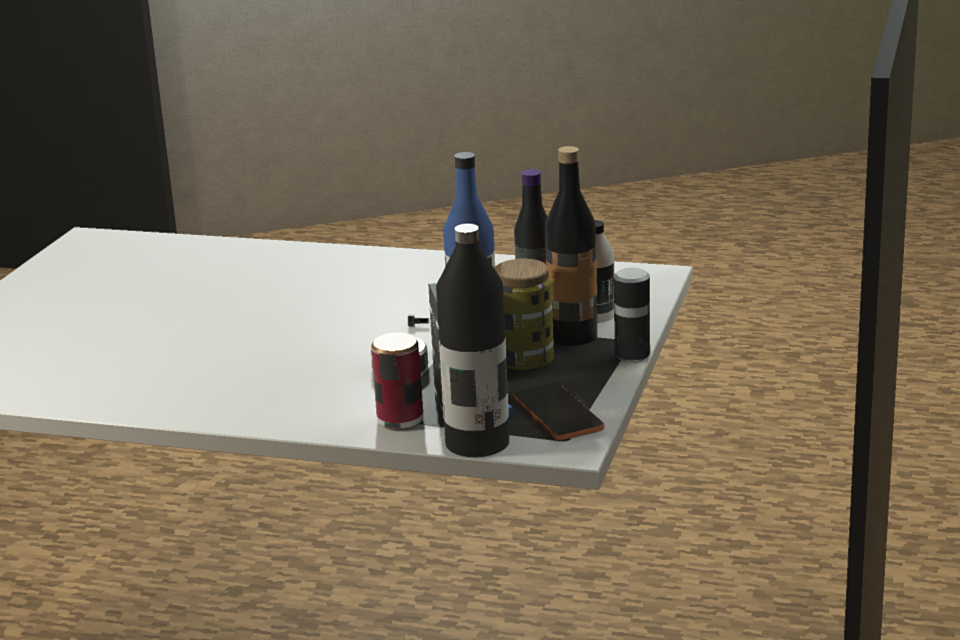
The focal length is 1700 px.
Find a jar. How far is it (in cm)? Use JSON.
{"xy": [527, 314], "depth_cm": 247.5}
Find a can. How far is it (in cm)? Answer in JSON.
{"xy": [397, 381], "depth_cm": 232.7}
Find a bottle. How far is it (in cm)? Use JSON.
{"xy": [472, 350], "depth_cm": 221.6}
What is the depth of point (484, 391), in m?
2.24
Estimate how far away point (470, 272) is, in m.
2.19
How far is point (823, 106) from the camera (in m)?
5.68
